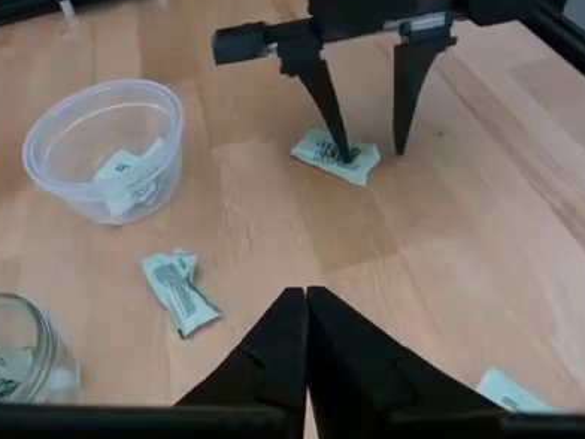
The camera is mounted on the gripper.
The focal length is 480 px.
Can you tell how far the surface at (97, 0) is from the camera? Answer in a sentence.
The camera sees the surface at (97, 0) at a depth of 52.6cm.
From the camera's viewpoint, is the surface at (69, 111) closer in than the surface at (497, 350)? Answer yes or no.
no
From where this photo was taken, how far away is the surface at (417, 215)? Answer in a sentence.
The camera is separated from the surface at (417, 215) by 30.1cm.
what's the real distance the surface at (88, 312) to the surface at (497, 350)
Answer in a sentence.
The straight-line distance between the surface at (88, 312) and the surface at (497, 350) is 22.1cm.
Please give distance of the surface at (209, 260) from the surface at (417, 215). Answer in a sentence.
A string stretched from the surface at (209, 260) to the surface at (417, 215) would measure 12.9cm.
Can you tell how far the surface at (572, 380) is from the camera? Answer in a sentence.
Seen from the camera, the surface at (572, 380) lies at a depth of 23.3cm.
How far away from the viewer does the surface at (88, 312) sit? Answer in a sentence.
The surface at (88, 312) has a depth from the camera of 27.3cm.
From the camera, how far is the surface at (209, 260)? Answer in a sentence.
Looking through the camera, the surface at (209, 260) is about 29.1cm away.
